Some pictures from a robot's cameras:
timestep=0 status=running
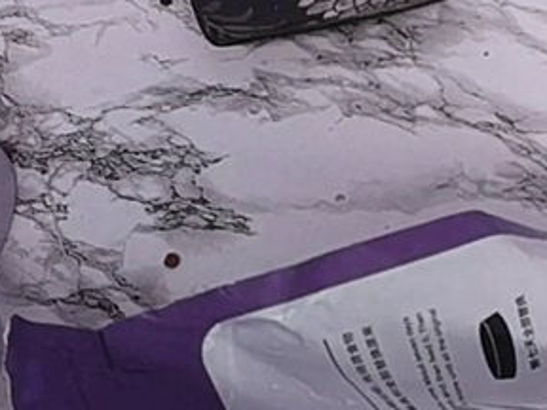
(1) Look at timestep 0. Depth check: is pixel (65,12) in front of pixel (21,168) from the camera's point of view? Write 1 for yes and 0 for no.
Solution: 0
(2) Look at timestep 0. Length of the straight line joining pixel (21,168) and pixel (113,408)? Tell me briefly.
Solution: approx 13.4 in
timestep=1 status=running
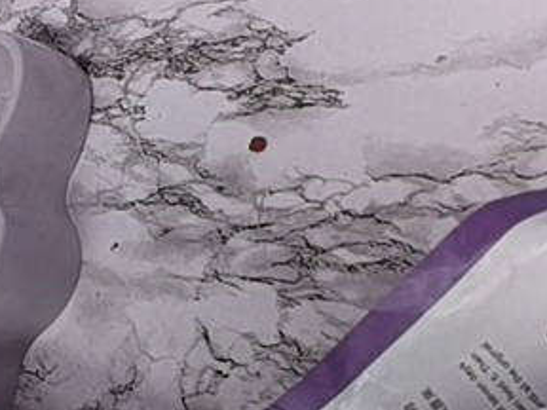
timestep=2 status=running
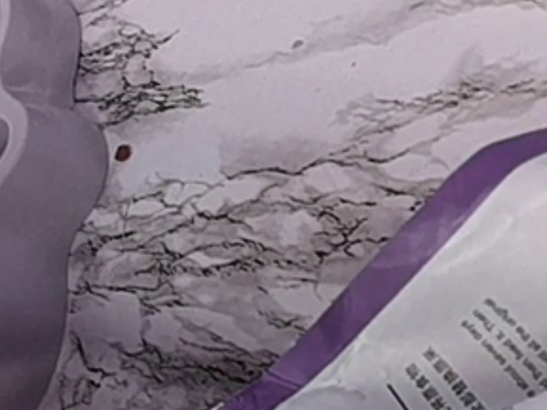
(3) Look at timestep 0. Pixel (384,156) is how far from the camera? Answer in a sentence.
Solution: The depth is 15.8 in.
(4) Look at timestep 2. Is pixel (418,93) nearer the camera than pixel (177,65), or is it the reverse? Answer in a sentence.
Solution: Pixel (418,93) is closer.
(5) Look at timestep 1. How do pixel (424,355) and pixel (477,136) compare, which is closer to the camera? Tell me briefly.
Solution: Pixel (424,355).
